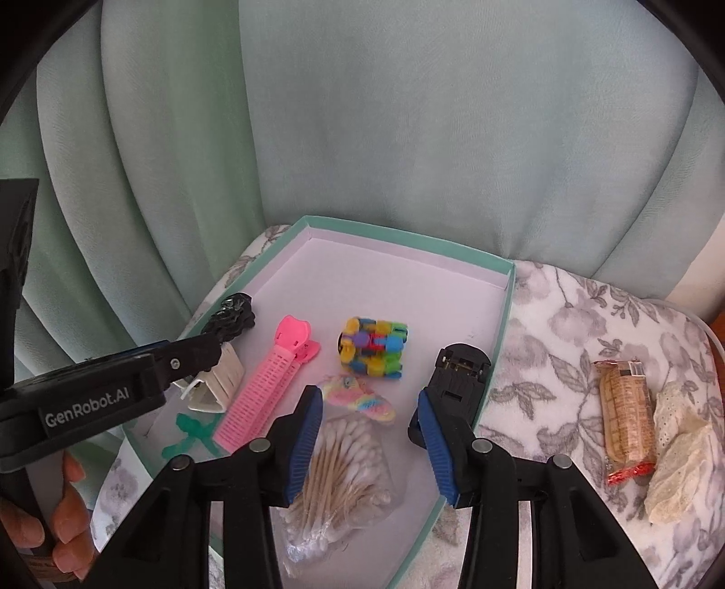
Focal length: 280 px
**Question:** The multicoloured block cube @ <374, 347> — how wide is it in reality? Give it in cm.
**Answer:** Approximately 4.3 cm.

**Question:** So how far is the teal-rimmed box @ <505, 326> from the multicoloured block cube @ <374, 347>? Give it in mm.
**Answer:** I'd say 92 mm.

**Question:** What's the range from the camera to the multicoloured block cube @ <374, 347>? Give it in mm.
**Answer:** It's about 178 mm away.

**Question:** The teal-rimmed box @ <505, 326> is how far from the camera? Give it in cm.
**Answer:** Roughly 17.6 cm from the viewpoint.

